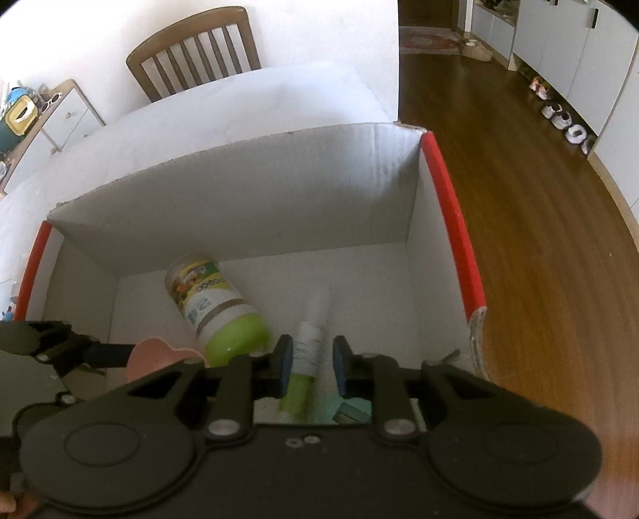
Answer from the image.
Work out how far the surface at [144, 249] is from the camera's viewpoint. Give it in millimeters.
213 millimeters
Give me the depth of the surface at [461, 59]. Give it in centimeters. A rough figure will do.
160 centimeters
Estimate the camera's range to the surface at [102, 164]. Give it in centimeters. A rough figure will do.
36 centimeters
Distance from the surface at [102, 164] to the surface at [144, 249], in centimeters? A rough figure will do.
29 centimeters
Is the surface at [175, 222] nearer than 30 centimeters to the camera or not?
yes
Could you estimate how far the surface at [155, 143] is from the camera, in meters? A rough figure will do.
0.34 meters
